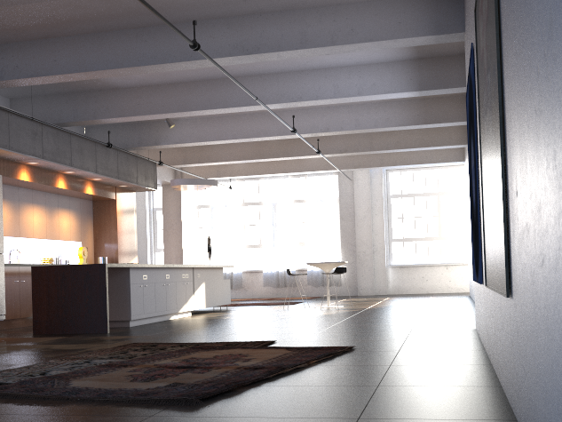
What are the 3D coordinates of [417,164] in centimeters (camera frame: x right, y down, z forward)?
(357, -120, 2088)

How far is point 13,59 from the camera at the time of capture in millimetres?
10589

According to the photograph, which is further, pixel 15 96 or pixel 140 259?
pixel 140 259

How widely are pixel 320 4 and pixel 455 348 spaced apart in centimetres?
467

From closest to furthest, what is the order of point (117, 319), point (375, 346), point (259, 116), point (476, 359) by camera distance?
point (476, 359)
point (375, 346)
point (117, 319)
point (259, 116)

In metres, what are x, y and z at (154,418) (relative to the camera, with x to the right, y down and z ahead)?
(-0.66, 1.08, 4.02)

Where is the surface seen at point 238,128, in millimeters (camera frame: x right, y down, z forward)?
(-865, -1654, 15922)

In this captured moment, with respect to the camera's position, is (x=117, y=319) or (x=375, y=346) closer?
(x=375, y=346)

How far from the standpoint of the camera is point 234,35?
32.7ft

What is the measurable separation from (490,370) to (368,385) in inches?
42.7

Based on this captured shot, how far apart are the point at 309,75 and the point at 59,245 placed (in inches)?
252

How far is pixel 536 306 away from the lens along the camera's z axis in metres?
2.73

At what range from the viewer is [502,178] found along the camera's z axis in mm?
3852

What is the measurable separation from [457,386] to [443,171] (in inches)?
760

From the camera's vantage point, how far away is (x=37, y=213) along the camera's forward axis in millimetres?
14444

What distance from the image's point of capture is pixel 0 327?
39.7ft

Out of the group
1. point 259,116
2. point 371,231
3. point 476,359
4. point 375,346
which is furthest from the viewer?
point 371,231

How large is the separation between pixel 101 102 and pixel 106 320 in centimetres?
438

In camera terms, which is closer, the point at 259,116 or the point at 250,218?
the point at 259,116

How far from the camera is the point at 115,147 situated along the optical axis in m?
15.3

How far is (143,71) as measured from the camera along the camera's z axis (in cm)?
1046

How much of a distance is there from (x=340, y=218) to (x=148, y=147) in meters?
8.95

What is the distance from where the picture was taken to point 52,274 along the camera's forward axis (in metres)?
10.9
